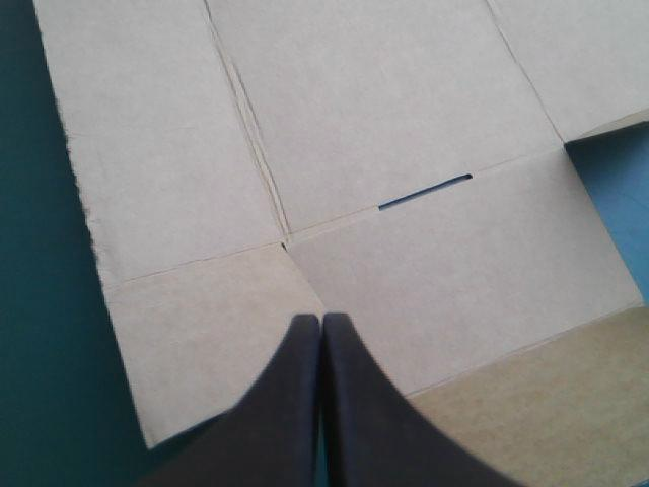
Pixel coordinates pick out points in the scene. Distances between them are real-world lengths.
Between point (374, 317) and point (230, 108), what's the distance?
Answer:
14.9 centimeters
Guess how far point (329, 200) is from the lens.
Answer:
28.9 centimeters
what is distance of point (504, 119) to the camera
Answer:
30.1 centimeters
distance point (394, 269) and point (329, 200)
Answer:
5.4 centimeters
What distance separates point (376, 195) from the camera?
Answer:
29.0 centimeters
